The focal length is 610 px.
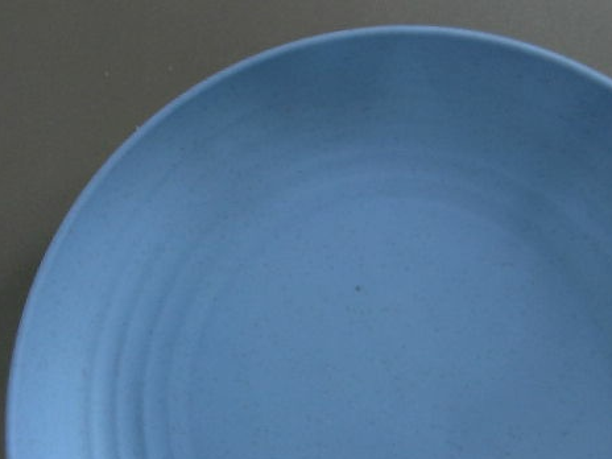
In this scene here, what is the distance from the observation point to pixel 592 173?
0.592 ft

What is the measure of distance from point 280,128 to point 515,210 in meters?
0.08

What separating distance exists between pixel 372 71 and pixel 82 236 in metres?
0.10

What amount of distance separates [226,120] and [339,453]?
0.11 m

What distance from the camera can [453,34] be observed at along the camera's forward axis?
0.17 m

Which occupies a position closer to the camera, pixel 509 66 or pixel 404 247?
pixel 509 66

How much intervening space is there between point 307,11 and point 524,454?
163mm

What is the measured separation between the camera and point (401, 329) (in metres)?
0.19

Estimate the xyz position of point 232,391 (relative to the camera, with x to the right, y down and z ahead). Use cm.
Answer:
(-2.3, 5.2, 19.6)

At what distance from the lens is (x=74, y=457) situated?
18.5 centimetres

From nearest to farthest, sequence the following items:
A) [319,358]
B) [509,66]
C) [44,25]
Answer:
1. [509,66]
2. [319,358]
3. [44,25]

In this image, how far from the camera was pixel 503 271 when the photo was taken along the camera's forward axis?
190 millimetres

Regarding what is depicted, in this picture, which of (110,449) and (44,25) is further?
(44,25)

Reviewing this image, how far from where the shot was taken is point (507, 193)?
191 mm

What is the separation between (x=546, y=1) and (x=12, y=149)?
194 millimetres

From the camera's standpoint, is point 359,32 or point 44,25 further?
point 44,25

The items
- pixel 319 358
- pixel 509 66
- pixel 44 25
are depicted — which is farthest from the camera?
pixel 44 25

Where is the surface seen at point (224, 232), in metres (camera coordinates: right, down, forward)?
(-0.026, 0.001, 0.200)

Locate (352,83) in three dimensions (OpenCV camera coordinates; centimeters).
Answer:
(1.4, -4.5, 18.8)

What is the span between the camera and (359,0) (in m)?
0.21

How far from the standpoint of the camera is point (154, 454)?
0.630 ft

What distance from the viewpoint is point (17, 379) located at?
17.9cm

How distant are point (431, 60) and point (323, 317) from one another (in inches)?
3.39
